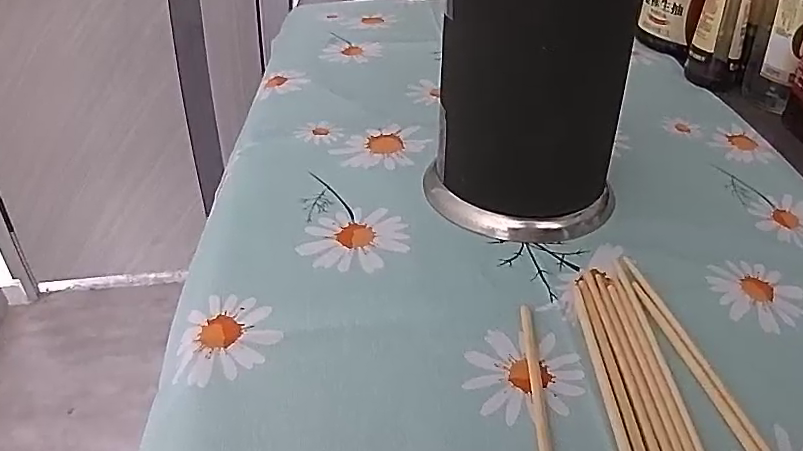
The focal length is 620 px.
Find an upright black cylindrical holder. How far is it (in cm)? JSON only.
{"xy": [536, 79], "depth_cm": 29.2}
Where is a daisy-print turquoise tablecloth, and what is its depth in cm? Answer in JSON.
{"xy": [314, 399], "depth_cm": 25.7}
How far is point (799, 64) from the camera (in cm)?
48.5
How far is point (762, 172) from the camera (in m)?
0.44
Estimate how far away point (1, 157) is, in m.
1.17
